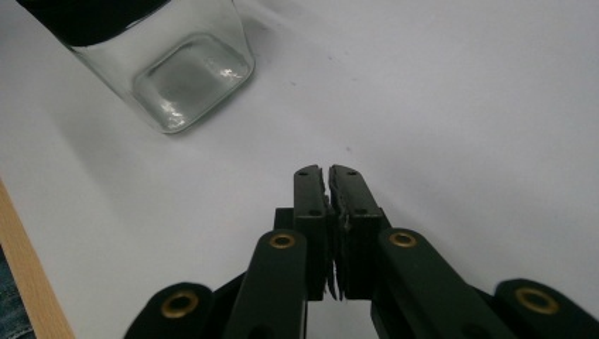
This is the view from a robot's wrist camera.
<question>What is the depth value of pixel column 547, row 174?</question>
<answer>0.133 m</answer>
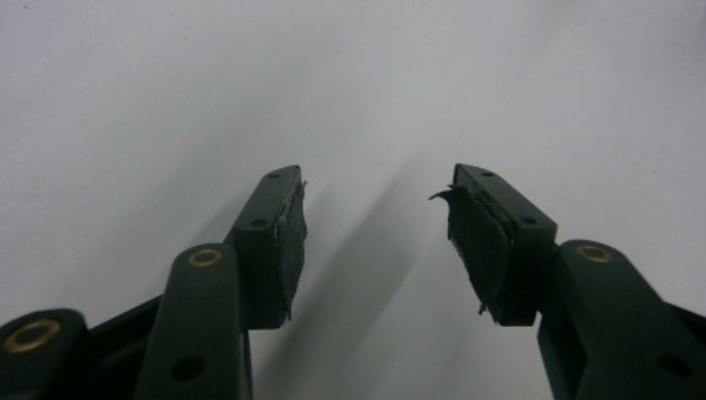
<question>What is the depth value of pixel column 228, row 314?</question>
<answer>0.058 m</answer>
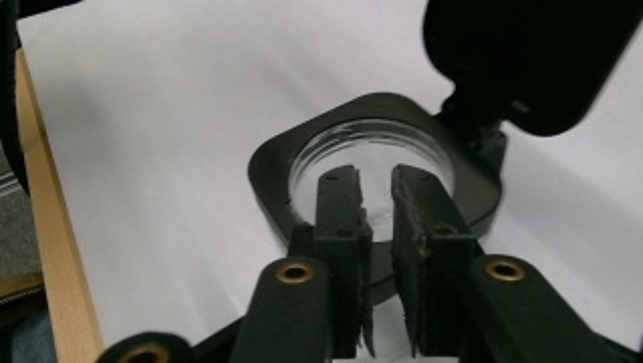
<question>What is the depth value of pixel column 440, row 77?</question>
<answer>0.312 m</answer>
